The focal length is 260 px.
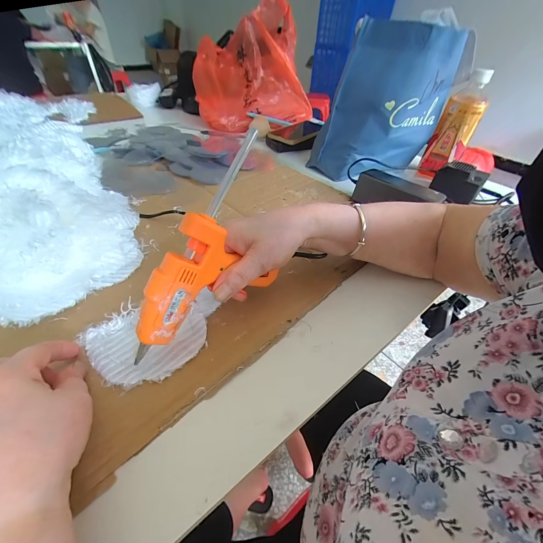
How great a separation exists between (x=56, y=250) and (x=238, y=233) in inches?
7.58

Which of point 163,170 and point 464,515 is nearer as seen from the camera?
point 464,515

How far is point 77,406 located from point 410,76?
0.580 m

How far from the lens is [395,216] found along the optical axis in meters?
0.290

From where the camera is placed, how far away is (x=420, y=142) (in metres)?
0.524

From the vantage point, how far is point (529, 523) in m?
0.107

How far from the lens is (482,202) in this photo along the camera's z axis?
0.480 metres

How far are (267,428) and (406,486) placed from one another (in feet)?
0.326

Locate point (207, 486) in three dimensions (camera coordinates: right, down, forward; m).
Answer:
(-0.045, 0.149, 0.181)

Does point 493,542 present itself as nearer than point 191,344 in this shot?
Yes

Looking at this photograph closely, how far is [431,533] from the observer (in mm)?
128

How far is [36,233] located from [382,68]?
20.71 inches

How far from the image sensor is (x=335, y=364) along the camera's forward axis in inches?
9.82

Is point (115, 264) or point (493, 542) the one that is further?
point (115, 264)

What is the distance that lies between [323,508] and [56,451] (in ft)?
0.726

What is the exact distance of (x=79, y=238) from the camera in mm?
283

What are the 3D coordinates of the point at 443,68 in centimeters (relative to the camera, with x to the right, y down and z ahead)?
(26.9, -31.8, 40.9)

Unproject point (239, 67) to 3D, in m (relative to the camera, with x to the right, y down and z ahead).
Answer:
(-0.093, -0.599, 0.765)

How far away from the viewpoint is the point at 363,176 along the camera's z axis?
0.437 m

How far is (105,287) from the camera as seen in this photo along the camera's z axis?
0.295 m

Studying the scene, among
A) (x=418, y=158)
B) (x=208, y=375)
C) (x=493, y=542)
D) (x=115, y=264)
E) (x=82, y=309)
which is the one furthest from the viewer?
(x=418, y=158)

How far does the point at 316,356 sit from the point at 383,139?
41.9 centimetres

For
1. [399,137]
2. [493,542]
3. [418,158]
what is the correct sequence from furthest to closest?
1. [418,158]
2. [399,137]
3. [493,542]
